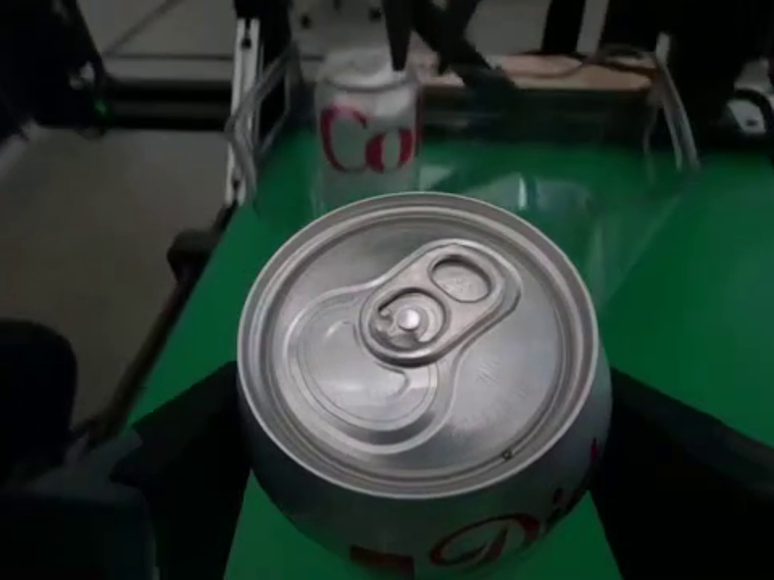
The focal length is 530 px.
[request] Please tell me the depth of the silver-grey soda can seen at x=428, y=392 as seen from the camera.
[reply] Approx. 7.4 cm
